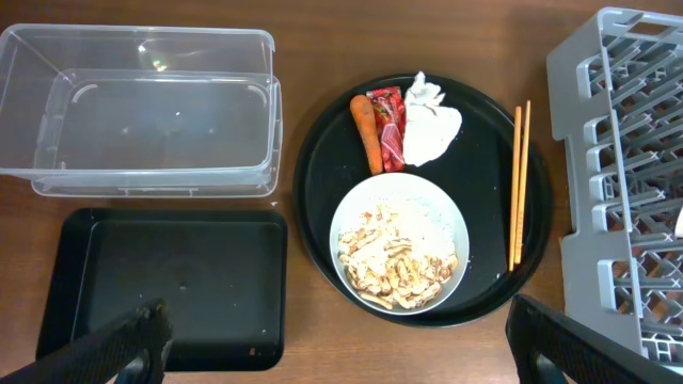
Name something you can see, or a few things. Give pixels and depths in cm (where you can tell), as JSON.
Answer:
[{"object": "flat black tray", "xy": [171, 283], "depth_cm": 44.8}, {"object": "clear tub", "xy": [139, 117]}]

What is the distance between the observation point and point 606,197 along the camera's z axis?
1.473 ft

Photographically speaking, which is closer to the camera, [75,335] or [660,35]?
[75,335]

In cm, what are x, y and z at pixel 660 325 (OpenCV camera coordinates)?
(42.3, 17.8, 45.9)

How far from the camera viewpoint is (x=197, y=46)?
1.538 ft

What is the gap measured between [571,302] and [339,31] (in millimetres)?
532

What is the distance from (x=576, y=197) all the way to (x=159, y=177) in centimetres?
55.4

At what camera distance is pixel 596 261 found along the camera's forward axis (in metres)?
0.436

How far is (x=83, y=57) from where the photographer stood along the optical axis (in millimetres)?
484

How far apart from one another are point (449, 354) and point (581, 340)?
1.424 feet

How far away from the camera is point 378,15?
58.5 centimetres

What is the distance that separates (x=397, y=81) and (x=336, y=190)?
0.636 feet

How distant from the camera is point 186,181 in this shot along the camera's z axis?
43.2 cm

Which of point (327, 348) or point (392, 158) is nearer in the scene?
point (327, 348)

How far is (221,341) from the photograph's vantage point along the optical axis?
17.09 inches

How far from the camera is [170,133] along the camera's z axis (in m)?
0.501

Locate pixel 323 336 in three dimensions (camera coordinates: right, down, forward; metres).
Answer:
(-0.025, 0.185, 0.445)

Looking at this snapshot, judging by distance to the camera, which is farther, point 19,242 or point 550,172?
point 550,172
